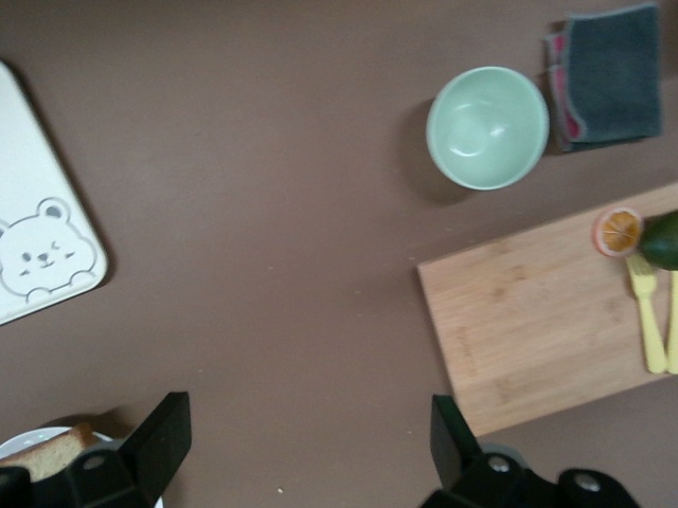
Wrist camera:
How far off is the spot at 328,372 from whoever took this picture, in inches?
It's about 20.1 inches away.
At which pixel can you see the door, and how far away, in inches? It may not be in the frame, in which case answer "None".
None
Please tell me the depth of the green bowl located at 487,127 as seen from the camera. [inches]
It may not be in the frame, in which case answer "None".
Somewhere near 17.6 inches.
